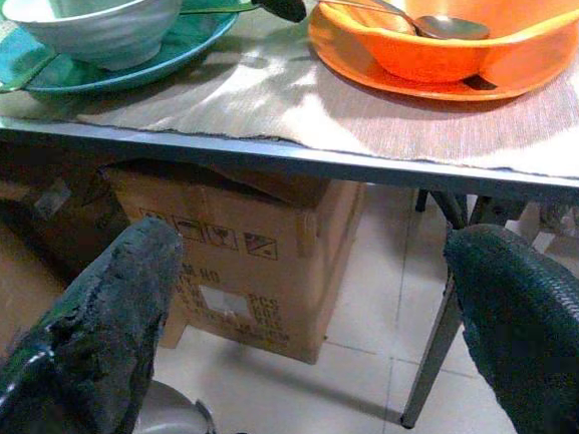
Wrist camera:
distance from camera to the teal plate at (x=26, y=66)?
[a] 16.7 cm
[b] 36.4 cm
-> [b] 36.4 cm
What distance is the white bowl at (x=97, y=22) from the camera at?
[a] 13.7 cm
[b] 64.1 cm
[c] 29.6 cm
[d] 138.7 cm
-> [c] 29.6 cm
If I'm looking through this camera, how far away is the spot at pixel (x=525, y=370)?
[a] 4.9 cm
[b] 14.6 cm
[c] 7.1 cm
[d] 10.1 cm
-> [c] 7.1 cm
I want to know how far the spot at pixel (x=205, y=143) is from the camera.
[a] 18.8 cm
[b] 45.0 cm
[c] 29.1 cm
-> [c] 29.1 cm
How much distance separates the camera from the spot at pixel (x=296, y=396)?
[a] 637.7 cm
[b] 322.8 cm
[c] 82.8 cm
[d] 163.5 cm
-> [c] 82.8 cm
quick q: the spot at pixel (x=204, y=365) farther from cam than the spot at pixel (x=427, y=373)?
[a] No
[b] Yes
-> [b] Yes
Tell me the distance from the viewpoint to the spot at pixel (x=549, y=123).
[a] 13.2 cm
[b] 27.1 cm
[c] 6.4 cm
-> [b] 27.1 cm
